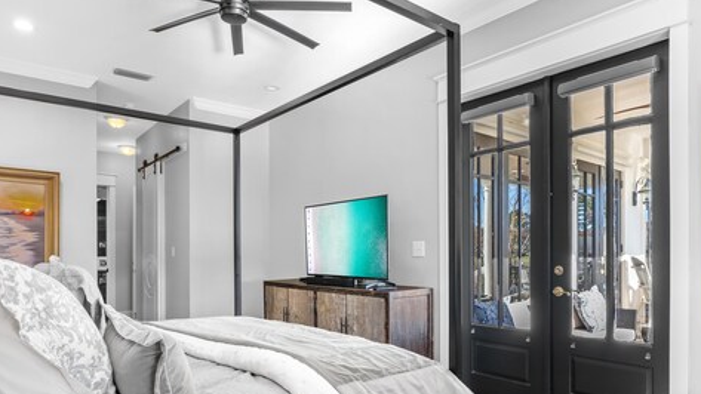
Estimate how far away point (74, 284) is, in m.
1.488
